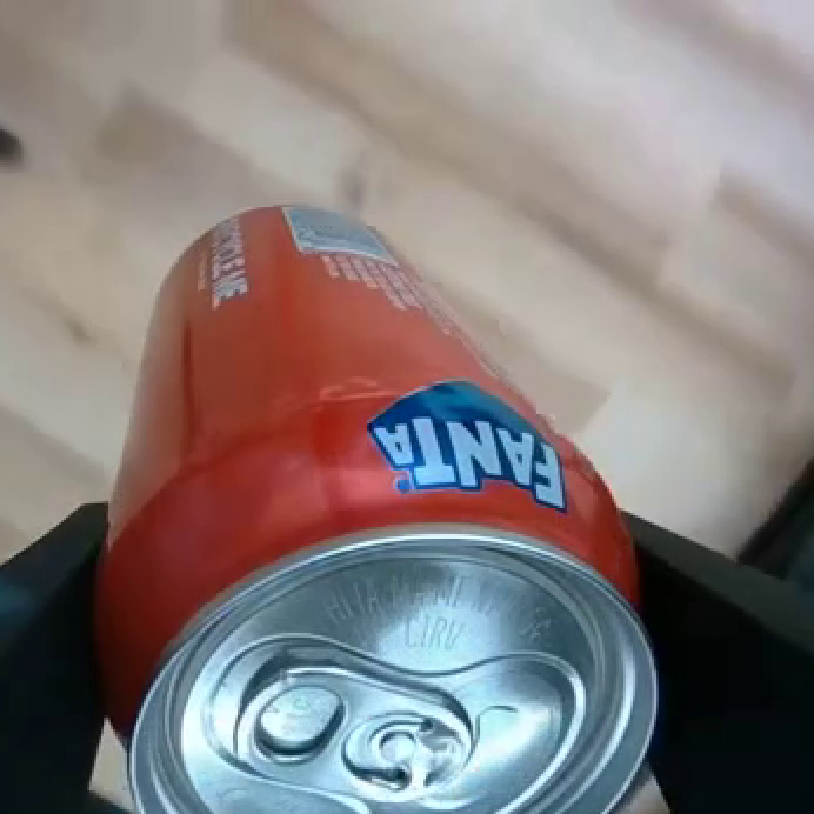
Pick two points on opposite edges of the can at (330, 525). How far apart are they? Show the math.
Physical size ≈ 5.6 cm
Edges: (111, 525), (622, 525)
Size in the image = 622 - 111 = 511 px
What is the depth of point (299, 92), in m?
0.278
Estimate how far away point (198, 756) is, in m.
0.077
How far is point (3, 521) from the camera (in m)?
0.322
